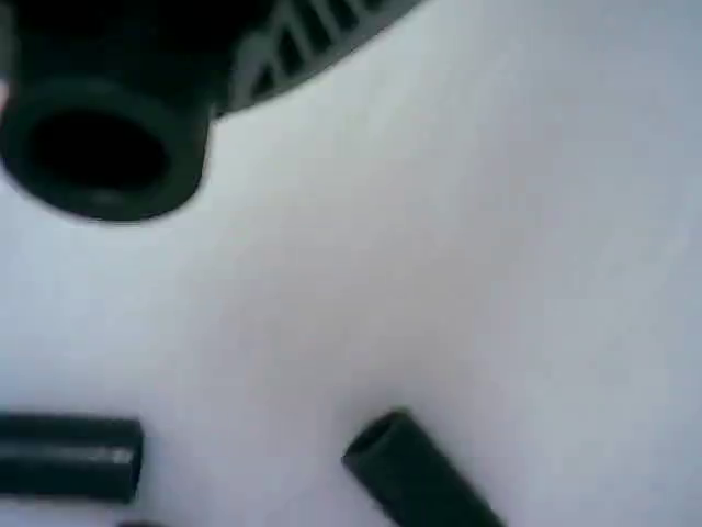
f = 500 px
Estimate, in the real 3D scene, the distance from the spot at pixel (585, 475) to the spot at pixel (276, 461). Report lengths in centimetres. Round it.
roughly 15 cm
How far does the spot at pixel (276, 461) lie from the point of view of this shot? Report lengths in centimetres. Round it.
roughly 23 cm
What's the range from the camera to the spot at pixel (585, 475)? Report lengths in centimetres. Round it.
roughly 24 cm
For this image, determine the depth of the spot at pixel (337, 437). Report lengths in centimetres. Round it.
roughly 23 cm
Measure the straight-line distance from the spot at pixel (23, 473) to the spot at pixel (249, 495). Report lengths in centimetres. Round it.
roughly 9 cm
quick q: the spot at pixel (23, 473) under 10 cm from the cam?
no
